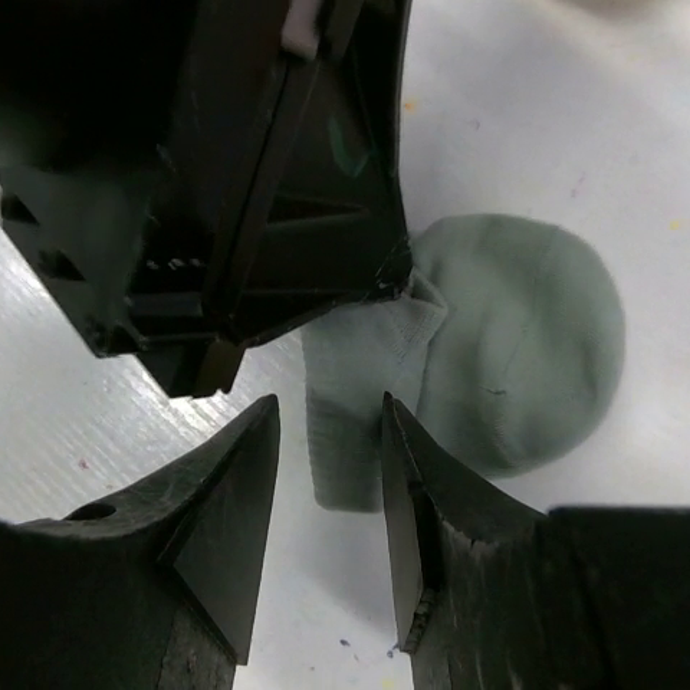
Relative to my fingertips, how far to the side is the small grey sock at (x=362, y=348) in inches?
0.4 inches to the right.
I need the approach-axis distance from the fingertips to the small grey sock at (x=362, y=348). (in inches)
About 1.1 inches.
